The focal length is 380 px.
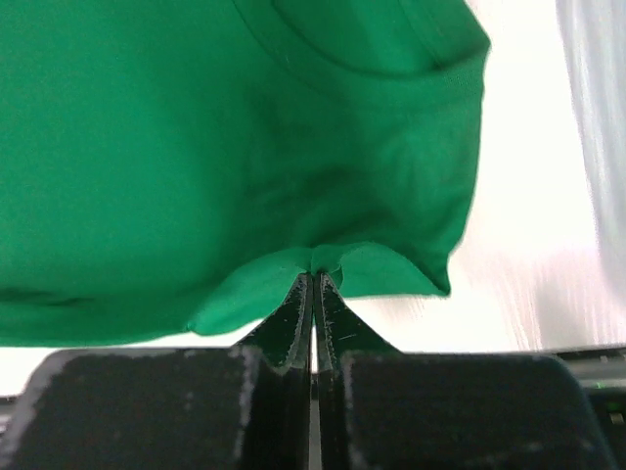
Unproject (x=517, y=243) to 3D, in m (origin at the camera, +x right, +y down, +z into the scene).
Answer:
(0.132, 0.007, 0.241)

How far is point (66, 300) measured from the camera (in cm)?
29.5

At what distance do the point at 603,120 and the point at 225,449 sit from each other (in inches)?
9.70

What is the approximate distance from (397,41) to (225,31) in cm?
9.8

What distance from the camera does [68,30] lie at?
8.86 inches

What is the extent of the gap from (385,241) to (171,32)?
182 millimetres

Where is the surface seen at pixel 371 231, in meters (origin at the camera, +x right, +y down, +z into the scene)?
(0.039, -0.001, 0.253)

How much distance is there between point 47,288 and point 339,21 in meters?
0.284

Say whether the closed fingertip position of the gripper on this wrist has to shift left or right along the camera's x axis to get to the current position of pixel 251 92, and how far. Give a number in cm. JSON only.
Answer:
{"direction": "left", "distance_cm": 3.6}

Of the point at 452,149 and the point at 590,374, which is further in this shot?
the point at 590,374

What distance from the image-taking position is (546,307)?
256mm

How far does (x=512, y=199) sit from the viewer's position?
9.01 inches

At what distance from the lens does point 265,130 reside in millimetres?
240

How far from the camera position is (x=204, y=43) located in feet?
0.723

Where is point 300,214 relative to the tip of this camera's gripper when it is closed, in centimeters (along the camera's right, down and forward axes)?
(-0.7, -2.9, 11.0)

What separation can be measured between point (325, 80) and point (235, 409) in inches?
8.50

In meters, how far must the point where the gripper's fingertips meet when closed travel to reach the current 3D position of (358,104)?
0.121

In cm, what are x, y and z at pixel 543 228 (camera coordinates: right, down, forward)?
(14.4, -0.2, 23.2)

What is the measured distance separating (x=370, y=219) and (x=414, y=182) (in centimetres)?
3.7

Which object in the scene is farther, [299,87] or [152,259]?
[152,259]

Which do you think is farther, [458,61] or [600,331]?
[600,331]

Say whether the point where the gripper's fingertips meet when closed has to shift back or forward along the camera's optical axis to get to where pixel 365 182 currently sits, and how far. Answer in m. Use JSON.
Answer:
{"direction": "forward", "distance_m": 0.094}

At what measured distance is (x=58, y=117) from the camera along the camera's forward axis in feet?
0.809

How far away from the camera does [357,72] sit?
0.696ft

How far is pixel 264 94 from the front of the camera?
0.231 m
